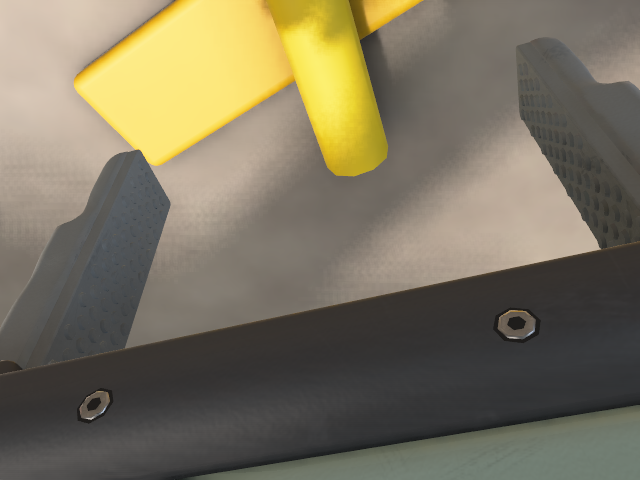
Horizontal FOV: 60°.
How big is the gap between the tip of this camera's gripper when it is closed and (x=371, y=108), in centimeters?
10.7

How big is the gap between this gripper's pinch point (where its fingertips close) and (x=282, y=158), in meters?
0.16

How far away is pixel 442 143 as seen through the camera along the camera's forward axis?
30.6cm

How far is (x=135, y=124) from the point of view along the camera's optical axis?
27.7 centimetres

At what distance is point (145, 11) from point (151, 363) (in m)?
0.23

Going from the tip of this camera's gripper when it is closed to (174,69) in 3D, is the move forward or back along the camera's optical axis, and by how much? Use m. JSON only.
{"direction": "forward", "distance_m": 0.110}

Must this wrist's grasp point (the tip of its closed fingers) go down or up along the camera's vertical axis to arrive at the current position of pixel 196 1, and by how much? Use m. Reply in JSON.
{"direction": "up", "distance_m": 0.074}

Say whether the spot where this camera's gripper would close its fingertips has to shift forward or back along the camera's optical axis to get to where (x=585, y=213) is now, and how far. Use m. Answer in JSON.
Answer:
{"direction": "back", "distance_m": 0.041}

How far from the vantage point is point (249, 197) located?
32.4 centimetres

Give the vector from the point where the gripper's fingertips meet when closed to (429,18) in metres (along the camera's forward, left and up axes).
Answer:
(0.111, -0.050, 0.075)

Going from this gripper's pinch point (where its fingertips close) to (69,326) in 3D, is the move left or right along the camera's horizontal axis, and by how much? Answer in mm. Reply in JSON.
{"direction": "left", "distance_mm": 49}

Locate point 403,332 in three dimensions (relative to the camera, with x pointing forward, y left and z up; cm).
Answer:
(6.3, -0.9, -1.0)

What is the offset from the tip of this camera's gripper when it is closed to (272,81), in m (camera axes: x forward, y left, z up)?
(0.116, 0.025, 0.047)

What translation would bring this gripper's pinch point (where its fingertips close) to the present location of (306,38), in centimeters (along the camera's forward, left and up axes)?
(7.1, 0.7, 5.1)

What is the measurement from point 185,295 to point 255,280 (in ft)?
0.16

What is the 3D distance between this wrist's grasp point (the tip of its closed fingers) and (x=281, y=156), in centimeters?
16.0

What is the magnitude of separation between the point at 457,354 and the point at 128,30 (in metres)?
0.25

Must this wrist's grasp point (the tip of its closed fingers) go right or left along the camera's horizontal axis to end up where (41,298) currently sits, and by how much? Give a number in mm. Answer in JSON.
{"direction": "left", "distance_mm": 57}

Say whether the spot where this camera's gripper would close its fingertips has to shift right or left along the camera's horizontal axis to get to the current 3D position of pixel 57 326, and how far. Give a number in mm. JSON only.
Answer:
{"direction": "left", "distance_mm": 51}

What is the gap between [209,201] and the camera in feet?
1.07
